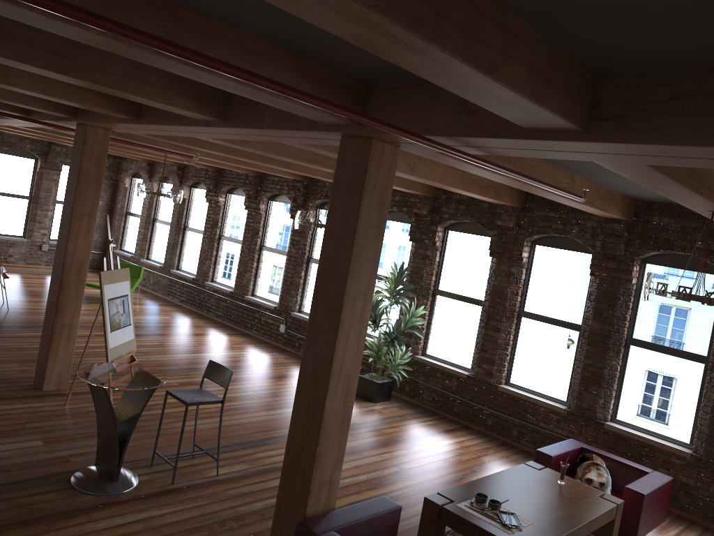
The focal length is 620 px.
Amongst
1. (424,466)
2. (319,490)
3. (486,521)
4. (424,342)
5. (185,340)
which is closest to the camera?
(319,490)

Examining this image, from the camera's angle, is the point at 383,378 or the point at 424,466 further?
the point at 383,378

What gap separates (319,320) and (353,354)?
323 mm

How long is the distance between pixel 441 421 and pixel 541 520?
3981 millimetres

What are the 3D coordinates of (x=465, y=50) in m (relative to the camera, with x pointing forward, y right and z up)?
(2.11, 0.37, 0.64)

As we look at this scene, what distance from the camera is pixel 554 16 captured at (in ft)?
7.38

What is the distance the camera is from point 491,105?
8.75ft

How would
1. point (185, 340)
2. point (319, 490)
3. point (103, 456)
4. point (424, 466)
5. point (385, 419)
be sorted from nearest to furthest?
point (319, 490) < point (103, 456) < point (424, 466) < point (385, 419) < point (185, 340)

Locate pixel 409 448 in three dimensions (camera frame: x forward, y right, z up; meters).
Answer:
(7.35, 0.63, -2.48)

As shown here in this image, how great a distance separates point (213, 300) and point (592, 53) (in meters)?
11.5

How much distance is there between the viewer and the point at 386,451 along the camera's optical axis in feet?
23.4

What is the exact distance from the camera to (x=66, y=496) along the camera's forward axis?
16.0 ft

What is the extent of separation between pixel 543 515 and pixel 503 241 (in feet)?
14.4

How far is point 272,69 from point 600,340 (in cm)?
588

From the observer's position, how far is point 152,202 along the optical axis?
15503 millimetres

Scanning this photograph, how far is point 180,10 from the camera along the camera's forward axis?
2.90 m

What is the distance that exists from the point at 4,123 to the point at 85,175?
148 inches

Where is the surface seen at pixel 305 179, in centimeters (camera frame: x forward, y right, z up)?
(1137, -94, 110)

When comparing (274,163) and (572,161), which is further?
(274,163)

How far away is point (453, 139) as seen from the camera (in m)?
3.49

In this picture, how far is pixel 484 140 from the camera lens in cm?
333

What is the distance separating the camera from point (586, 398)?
762 cm

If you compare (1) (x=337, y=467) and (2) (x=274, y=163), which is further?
(2) (x=274, y=163)
